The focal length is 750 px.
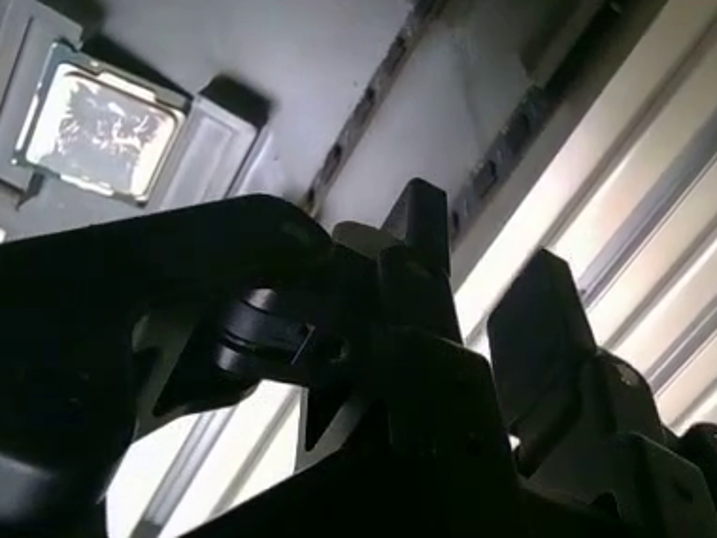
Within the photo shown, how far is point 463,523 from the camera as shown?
68mm

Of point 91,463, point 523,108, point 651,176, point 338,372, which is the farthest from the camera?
point 651,176

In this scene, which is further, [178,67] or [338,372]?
[178,67]

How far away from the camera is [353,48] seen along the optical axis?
19.6cm

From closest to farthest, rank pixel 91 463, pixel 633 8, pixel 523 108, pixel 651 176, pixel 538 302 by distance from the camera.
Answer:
pixel 91 463 → pixel 538 302 → pixel 633 8 → pixel 523 108 → pixel 651 176

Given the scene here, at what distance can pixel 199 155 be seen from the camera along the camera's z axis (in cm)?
20.6

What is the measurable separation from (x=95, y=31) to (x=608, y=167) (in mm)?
143

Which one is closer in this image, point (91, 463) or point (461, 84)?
point (91, 463)

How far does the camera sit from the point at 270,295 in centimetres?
10.0

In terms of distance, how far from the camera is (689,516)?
8.1cm

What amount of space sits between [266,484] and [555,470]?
190mm

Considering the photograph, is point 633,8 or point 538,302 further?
point 633,8

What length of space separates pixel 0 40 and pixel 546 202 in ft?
0.49

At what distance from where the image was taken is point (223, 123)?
199mm

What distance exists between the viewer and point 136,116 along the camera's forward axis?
0.671ft

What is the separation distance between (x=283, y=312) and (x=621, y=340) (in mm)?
166

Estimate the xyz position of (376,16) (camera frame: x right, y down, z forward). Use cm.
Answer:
(0.5, -6.5, 19.2)

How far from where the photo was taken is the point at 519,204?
0.716ft

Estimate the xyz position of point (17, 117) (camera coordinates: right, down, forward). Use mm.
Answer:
(-88, -39, 205)

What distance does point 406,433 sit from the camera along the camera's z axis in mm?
81

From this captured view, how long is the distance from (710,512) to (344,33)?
0.490 feet

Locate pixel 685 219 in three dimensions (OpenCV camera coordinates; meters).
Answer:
(0.098, -0.015, 0.214)

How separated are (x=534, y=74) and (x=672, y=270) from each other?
81mm
